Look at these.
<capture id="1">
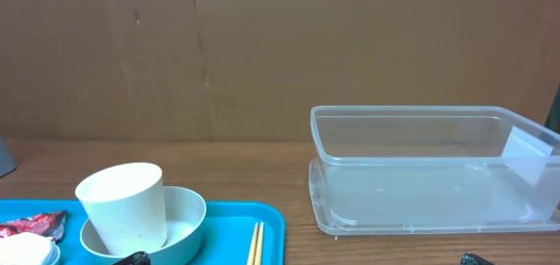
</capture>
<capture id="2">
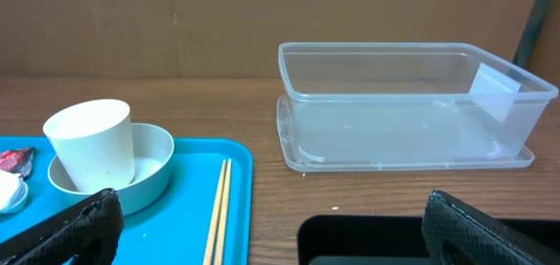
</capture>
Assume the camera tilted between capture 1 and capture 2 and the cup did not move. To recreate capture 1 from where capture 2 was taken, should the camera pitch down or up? Up
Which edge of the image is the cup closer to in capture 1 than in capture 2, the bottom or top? Bottom
